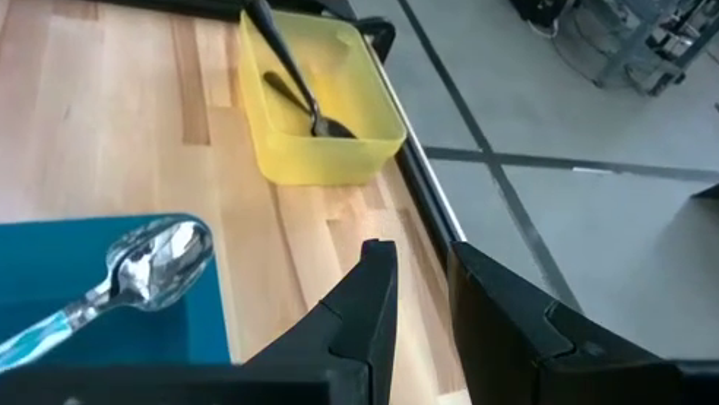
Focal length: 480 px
Horizontal direction for moving the black spoon located at x=259, y=15 to the blue tray located at x=8, y=271? (left/right)
(A) right (B) left
Answer: (B) left
Is advancing the gripper 20 cm too little to take its fingertips up to the black spoon located at x=259, y=15?
(A) No (B) Yes
Answer: (B) Yes
To get to the blue tray located at x=8, y=271, what vertical direction in the photo does the black spoon located at x=259, y=15 need to move in?
(A) up (B) down
Answer: (B) down
So to get the black spoon located at x=259, y=15 to the blue tray located at x=8, y=271, are we moving it closer to the camera or farther from the camera?
(A) farther (B) closer
Answer: (B) closer
